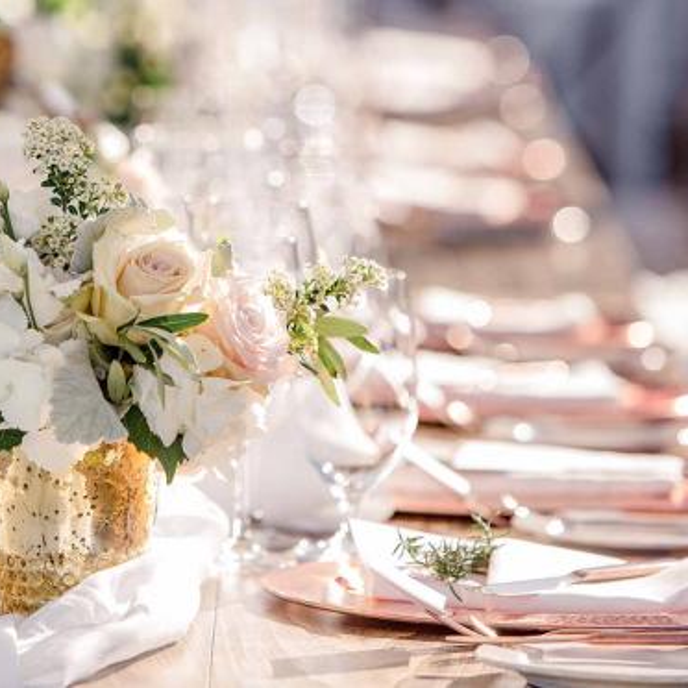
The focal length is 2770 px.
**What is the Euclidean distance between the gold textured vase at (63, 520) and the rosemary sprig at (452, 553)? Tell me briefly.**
Straight line: 0.26 meters.

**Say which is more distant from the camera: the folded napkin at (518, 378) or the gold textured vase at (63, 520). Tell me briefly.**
The folded napkin lies farther out.

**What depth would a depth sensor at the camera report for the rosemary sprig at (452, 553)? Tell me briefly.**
It's roughly 1.85 meters from the lens.

